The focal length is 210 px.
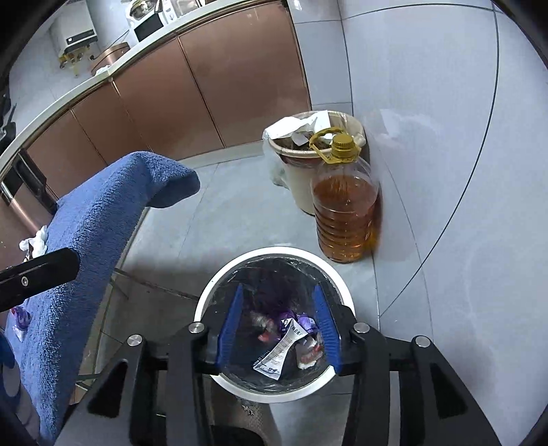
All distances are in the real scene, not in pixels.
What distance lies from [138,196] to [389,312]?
1.734 feet

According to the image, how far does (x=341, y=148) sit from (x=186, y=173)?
292mm

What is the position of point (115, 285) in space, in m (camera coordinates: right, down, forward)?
(-0.721, 0.231, 0.713)

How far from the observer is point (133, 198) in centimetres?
28.0

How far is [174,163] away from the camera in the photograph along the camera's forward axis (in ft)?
1.115

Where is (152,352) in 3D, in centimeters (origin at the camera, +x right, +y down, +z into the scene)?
(-4.9, 4.6, 6.2)

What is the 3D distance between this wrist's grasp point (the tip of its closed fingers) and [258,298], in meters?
0.307

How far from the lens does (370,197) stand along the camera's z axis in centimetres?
43.8

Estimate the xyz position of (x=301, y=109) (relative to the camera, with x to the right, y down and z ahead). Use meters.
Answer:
(0.102, -0.529, 0.788)

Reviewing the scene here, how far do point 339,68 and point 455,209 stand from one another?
1.951ft

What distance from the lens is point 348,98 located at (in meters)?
0.571

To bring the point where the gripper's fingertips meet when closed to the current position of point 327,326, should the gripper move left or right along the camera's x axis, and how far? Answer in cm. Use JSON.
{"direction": "right", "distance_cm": 2.0}

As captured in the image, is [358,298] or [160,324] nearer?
[358,298]

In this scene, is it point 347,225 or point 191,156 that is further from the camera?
point 191,156

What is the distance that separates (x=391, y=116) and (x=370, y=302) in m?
0.447

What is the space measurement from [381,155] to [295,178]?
266mm

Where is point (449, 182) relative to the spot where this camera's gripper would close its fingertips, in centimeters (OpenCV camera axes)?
(16.6, -8.6, 2.2)

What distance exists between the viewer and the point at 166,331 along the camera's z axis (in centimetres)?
56.9

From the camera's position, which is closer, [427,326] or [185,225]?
[427,326]

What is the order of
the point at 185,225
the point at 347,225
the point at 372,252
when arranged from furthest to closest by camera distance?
1. the point at 185,225
2. the point at 372,252
3. the point at 347,225

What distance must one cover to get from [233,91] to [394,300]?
921mm

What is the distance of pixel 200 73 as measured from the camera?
0.652m

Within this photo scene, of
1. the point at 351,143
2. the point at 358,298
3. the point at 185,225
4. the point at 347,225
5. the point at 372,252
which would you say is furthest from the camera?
the point at 185,225

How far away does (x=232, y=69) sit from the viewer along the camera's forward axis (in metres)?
0.648

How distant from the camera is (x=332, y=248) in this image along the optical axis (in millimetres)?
558

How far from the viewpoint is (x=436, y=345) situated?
167 mm

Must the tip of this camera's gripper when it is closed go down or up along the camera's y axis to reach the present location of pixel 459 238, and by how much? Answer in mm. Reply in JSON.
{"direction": "up", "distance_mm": 32}
